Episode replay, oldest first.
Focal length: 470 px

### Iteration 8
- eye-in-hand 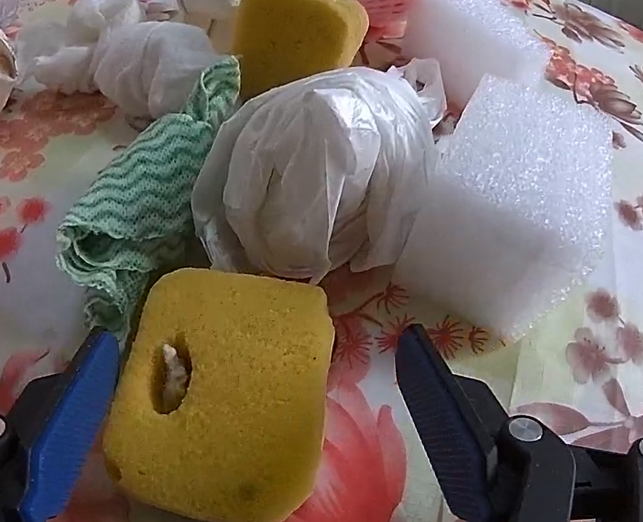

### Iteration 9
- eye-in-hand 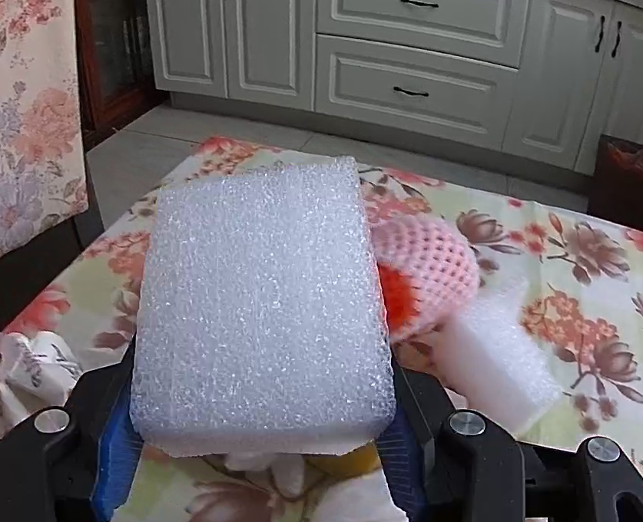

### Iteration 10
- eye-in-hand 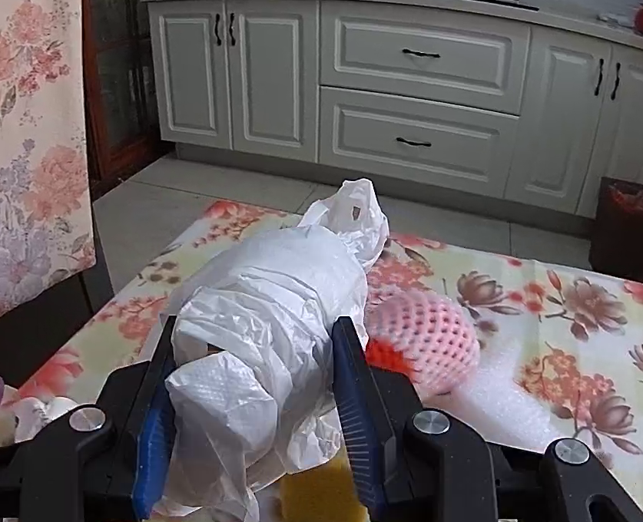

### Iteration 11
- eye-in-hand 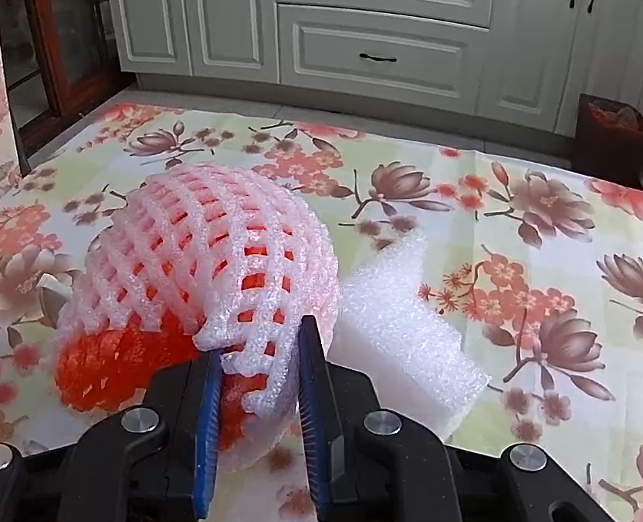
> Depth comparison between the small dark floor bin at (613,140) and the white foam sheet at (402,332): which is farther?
The more distant is the small dark floor bin.
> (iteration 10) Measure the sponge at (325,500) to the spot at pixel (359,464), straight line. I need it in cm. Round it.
Close to 17cm.
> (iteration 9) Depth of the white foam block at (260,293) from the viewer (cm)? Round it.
10cm, roughly.
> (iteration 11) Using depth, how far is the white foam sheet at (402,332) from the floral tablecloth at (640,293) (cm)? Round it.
Roughly 21cm.
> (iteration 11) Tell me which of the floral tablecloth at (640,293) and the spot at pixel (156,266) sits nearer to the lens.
The spot at pixel (156,266), I think.
